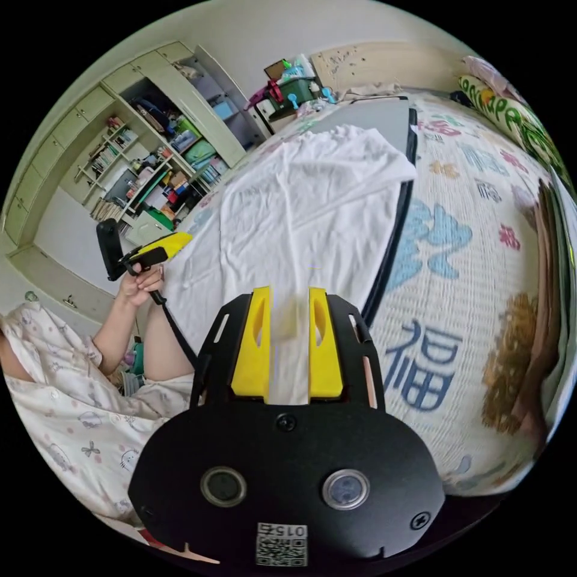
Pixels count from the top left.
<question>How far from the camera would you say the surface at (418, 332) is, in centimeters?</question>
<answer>Roughly 15.1 centimeters from the viewpoint.</answer>
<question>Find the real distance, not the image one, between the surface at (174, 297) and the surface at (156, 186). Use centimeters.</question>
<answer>Roughly 257.6 centimeters in a straight line.</answer>
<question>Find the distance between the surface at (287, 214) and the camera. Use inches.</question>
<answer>Depth: 12.1 inches.</answer>
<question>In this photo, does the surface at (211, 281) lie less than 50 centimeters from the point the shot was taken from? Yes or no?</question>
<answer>yes</answer>
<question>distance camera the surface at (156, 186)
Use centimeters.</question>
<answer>Looks like 170.6 centimeters.</answer>
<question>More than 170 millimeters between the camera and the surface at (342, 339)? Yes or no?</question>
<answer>no</answer>
